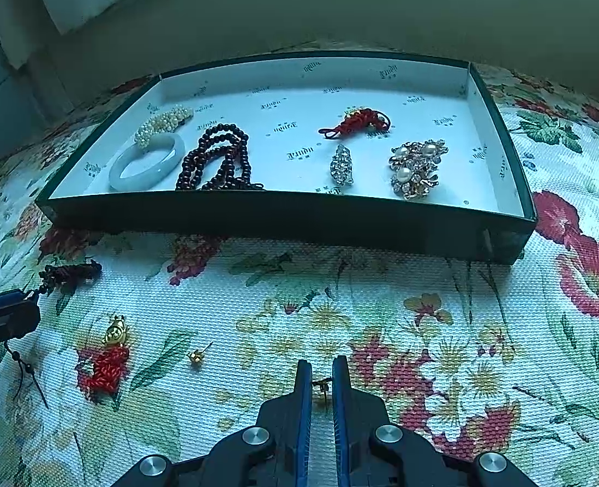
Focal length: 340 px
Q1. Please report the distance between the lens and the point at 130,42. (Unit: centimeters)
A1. It's roughly 52.1 cm from the lens.

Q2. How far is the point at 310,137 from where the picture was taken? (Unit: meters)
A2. It's 0.242 m away.

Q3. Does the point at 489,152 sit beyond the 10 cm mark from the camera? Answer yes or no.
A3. Yes.

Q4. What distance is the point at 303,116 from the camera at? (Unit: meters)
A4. Roughly 0.266 m from the viewpoint.

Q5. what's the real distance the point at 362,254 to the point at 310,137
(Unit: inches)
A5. approx 4.5 in

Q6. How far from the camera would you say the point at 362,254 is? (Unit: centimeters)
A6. Close to 16.8 cm.

